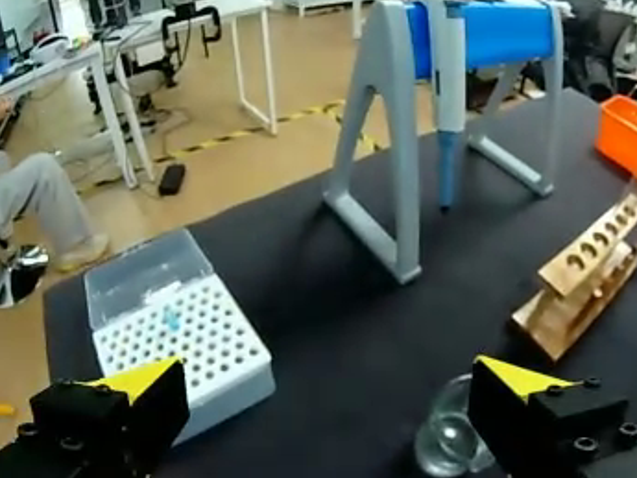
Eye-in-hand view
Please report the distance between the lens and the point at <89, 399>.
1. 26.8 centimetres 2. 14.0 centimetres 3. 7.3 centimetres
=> 3
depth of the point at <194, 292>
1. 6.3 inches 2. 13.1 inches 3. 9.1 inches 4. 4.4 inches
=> 2
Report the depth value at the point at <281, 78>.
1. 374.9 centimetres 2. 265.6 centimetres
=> 2
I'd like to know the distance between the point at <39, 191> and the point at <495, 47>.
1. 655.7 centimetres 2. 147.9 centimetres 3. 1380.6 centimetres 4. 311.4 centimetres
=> 2
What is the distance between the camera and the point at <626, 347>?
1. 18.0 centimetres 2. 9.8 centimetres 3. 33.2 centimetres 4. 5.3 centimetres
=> 3
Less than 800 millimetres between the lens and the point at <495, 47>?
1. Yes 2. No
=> 1
